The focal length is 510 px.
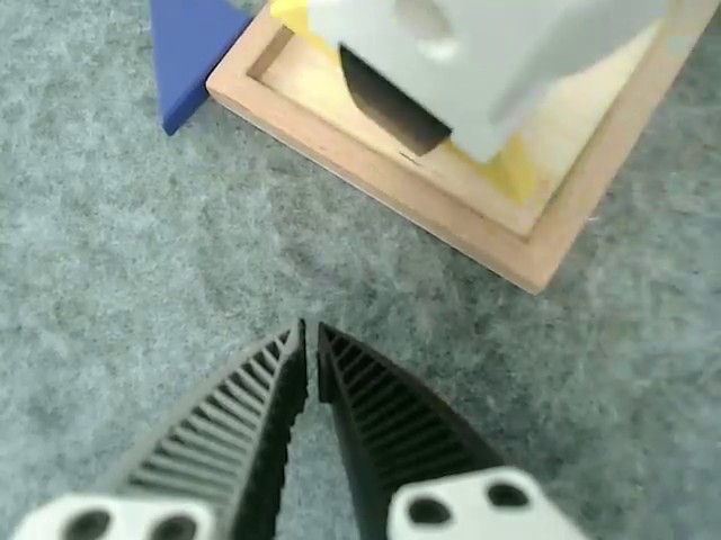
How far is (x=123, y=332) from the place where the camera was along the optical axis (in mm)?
155

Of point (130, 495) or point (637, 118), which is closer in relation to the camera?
point (130, 495)

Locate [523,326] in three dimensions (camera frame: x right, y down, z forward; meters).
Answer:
(0.048, 0.015, 0.142)

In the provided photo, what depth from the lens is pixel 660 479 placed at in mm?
135

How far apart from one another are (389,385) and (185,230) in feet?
0.287

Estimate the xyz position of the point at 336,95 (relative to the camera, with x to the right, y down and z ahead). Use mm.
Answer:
(-5, -55, 158)

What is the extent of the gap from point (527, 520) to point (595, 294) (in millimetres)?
88

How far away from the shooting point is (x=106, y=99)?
0.167 m

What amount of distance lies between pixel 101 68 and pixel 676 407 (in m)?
0.201

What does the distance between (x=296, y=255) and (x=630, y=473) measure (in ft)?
0.359

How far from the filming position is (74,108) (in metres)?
0.167

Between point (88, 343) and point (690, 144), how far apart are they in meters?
0.185

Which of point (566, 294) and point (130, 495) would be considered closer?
point (130, 495)

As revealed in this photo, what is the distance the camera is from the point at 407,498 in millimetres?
74

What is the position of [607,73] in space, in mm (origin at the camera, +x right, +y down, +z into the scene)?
(73, -57, 147)

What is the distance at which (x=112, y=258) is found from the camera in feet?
0.520

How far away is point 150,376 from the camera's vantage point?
15.3 cm

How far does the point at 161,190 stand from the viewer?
0.161m

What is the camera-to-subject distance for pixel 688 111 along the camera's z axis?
0.146 metres

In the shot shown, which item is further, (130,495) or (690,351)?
(690,351)

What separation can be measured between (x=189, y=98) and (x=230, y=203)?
0.122 feet
